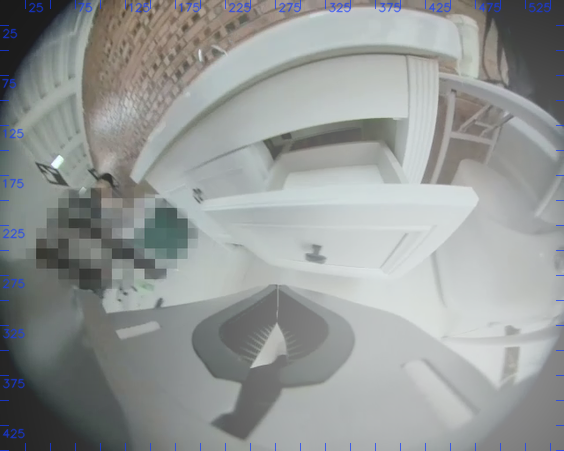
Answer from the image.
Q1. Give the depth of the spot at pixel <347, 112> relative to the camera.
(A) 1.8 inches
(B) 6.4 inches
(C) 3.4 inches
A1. (B)

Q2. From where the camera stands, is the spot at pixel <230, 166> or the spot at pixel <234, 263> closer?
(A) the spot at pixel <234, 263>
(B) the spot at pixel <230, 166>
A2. (B)

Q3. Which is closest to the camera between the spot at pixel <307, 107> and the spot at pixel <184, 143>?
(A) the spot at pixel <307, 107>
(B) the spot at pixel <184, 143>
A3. (A)

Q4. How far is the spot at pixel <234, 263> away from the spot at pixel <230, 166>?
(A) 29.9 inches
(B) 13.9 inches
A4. (A)

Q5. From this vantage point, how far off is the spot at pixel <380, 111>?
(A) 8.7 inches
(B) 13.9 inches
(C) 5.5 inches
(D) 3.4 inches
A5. (C)

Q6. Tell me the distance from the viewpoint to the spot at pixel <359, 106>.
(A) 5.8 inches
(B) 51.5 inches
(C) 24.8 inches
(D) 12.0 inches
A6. (A)

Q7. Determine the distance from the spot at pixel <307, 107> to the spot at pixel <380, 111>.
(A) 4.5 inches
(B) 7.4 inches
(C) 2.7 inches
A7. (A)

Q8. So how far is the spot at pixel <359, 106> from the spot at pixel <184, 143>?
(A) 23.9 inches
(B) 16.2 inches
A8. (B)

